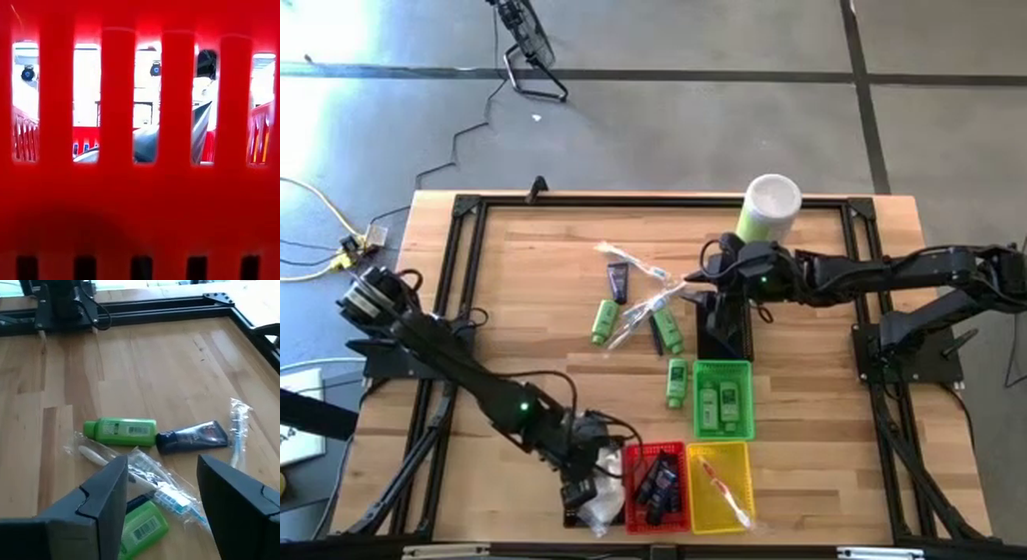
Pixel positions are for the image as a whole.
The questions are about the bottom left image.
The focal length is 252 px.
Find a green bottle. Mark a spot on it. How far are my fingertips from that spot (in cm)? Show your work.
Where the fingertips would meet: at (167, 462), depth: about 10.9 cm
Green bottle: at (119, 430), depth: about 32.8 cm
Ahead = object depth - fingertip depth = 32.8 - 10.9 = 21.9 cm
Right of the fingertips: about -4.0 cm
Down from the fingertips: about -0.4 cm
Total distance = sqrt(ahead^2 + right^2 + down^2) = sqrt(21.9^2 + (-4.0)^2 + (-0.4)^2) = 22.3 cm
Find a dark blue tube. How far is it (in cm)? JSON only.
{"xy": [194, 438], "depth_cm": 33.0}
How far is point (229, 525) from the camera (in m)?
0.08
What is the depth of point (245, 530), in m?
0.07
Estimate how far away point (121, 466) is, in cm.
8.9
